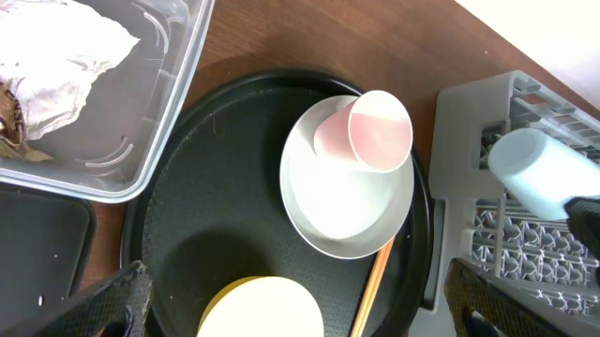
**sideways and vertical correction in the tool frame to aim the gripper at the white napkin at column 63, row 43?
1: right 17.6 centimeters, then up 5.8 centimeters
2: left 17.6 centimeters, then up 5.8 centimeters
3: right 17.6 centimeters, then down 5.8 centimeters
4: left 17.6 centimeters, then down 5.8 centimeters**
2

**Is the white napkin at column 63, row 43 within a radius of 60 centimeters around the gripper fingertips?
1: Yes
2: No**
1

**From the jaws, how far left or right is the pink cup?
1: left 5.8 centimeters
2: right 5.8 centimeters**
2

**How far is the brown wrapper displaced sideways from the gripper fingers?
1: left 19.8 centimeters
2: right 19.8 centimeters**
1

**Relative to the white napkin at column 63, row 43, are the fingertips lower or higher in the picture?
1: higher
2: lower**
2

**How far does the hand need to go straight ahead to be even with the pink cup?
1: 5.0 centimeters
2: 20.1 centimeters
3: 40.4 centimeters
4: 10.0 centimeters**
2

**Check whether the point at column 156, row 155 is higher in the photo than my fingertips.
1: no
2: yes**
2

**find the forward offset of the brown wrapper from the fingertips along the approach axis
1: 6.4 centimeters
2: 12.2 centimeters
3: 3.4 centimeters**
2

